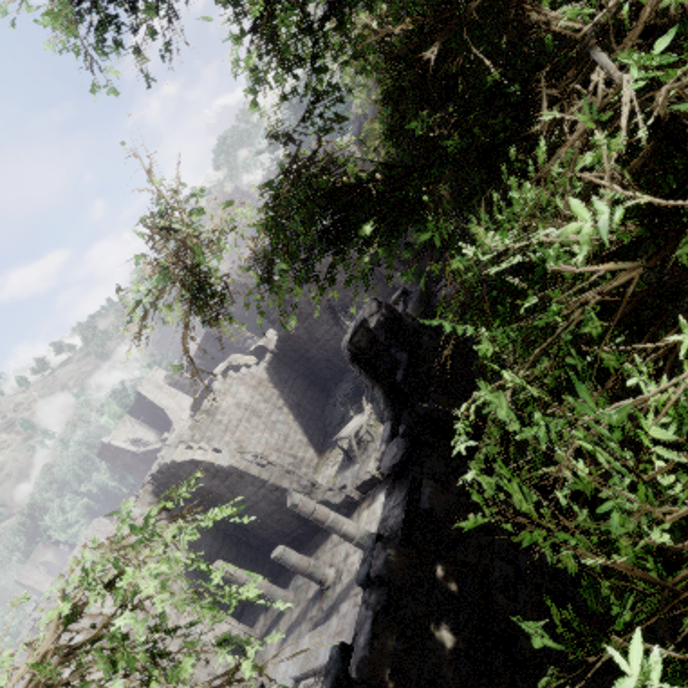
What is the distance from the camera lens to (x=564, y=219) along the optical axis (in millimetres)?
2165

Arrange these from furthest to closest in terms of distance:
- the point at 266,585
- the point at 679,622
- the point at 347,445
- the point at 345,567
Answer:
the point at 347,445 > the point at 266,585 > the point at 345,567 > the point at 679,622

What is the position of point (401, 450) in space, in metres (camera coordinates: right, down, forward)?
(0.80, 1.42, 7.98)

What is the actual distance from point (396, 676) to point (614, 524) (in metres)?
5.93

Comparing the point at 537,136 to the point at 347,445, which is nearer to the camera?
the point at 537,136

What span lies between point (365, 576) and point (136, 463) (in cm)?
4449

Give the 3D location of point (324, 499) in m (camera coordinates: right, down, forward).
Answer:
(-0.72, 5.87, 22.81)

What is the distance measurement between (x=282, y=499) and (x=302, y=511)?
19.9 ft

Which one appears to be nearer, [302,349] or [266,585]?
[266,585]

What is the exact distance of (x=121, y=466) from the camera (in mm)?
48175

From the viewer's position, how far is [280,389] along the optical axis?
31.9m

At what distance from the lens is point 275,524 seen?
25.3 metres

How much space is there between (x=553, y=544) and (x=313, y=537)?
18.1 m

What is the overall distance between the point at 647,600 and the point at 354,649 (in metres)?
5.83

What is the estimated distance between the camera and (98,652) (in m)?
2.57

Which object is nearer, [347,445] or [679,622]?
[679,622]

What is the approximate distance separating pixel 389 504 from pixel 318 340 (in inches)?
921

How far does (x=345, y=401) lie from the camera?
99.0 ft

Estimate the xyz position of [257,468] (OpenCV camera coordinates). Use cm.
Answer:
(-333, 476, 2318)

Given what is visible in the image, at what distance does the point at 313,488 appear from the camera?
2334 centimetres

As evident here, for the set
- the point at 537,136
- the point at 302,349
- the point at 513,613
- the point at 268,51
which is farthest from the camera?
the point at 302,349

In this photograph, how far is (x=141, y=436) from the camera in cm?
5174

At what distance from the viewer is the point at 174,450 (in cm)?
2450
